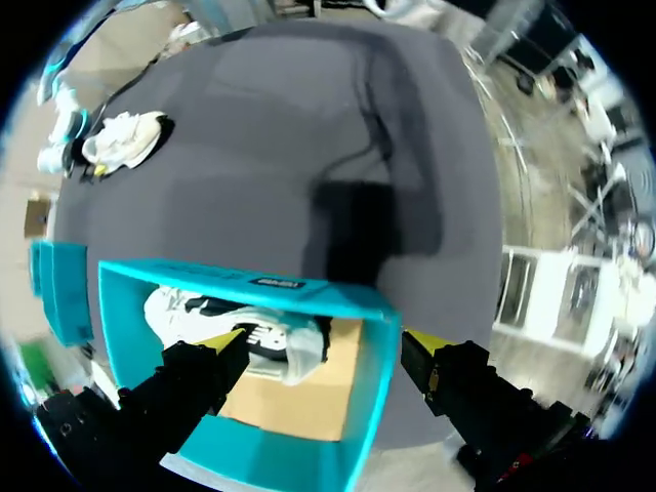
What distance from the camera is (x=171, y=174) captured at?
1.033ft

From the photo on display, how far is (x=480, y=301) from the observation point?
0.919ft

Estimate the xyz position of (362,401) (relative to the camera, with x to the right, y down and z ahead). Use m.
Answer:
(0.041, 0.169, 0.199)

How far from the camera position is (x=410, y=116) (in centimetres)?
29.3

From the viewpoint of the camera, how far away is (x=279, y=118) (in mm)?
305

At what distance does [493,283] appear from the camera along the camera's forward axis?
280 mm

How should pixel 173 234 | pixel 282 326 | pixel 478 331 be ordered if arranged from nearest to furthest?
pixel 282 326 → pixel 478 331 → pixel 173 234

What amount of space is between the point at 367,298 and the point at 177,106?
21.46 inches

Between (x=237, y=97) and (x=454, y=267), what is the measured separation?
1.578ft

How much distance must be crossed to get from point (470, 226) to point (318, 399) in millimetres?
363

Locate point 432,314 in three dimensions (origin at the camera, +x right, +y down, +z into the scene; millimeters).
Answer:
(157, 93, 284)

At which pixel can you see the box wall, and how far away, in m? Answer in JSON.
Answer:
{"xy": [369, 399], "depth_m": 0.173}

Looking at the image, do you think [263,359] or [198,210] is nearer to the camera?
[263,359]

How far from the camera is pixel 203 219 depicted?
12.10 inches

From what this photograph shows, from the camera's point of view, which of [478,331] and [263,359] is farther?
[478,331]

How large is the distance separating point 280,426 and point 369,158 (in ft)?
1.543

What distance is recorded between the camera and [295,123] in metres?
0.303

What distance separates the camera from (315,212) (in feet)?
0.976

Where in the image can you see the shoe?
(255,327)
